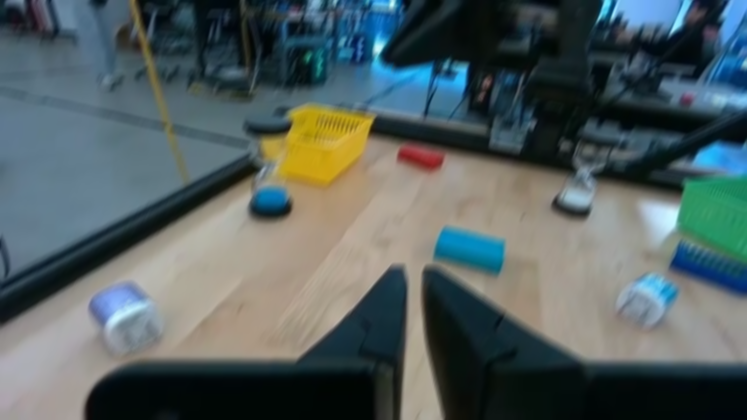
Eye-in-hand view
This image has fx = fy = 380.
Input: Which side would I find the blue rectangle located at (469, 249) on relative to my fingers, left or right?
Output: right
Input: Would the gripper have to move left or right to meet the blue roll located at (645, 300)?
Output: right
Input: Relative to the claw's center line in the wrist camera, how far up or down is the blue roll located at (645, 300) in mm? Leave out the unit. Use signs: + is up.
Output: -107
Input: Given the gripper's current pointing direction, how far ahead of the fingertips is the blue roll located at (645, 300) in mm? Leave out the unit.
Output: 155
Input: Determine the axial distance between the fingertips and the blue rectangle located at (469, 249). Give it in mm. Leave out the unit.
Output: 220
